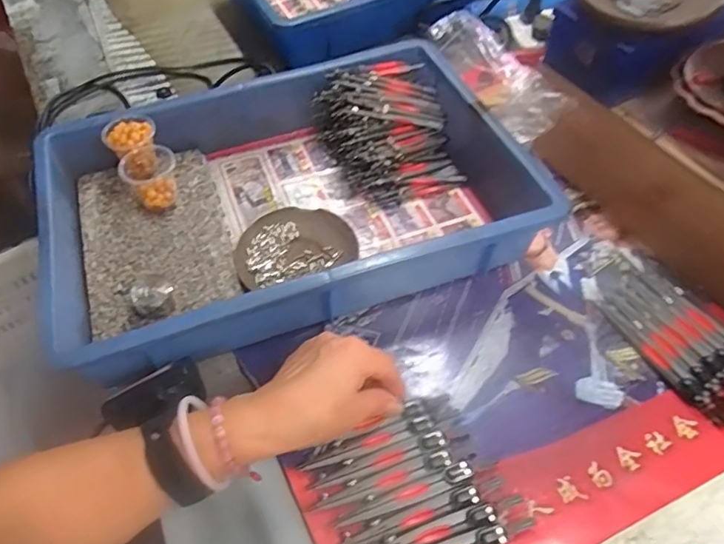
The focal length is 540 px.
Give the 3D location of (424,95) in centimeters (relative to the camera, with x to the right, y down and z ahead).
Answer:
(6.6, -19.3, 60.5)

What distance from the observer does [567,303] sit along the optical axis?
504 millimetres

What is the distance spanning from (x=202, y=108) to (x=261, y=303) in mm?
263

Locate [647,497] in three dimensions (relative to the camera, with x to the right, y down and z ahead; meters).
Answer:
(0.203, 0.162, 0.403)

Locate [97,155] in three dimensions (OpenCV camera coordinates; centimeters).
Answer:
(-28.0, -12.3, 55.4)

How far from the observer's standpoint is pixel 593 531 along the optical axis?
15.24 inches

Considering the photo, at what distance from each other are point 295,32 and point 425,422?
49.4 centimetres

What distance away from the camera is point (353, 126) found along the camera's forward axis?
570mm

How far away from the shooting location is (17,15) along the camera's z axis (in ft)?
2.690

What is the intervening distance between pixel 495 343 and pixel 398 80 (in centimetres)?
30.7

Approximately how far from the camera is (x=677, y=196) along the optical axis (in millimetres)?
498

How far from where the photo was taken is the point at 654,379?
457 millimetres

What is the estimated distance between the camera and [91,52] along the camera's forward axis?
0.759 metres

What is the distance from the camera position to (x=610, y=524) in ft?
1.282

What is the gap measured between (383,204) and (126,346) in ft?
0.973

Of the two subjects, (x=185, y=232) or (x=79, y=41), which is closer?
(x=185, y=232)

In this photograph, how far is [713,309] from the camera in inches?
19.80

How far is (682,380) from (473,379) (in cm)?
16.1

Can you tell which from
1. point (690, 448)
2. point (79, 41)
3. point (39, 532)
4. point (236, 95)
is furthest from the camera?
point (79, 41)

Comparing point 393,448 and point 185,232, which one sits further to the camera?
point 185,232

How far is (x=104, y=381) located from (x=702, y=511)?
450mm

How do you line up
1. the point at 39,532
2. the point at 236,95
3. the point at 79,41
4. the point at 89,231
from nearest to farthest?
1. the point at 39,532
2. the point at 89,231
3. the point at 236,95
4. the point at 79,41

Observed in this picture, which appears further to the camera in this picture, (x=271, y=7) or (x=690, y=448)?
(x=271, y=7)
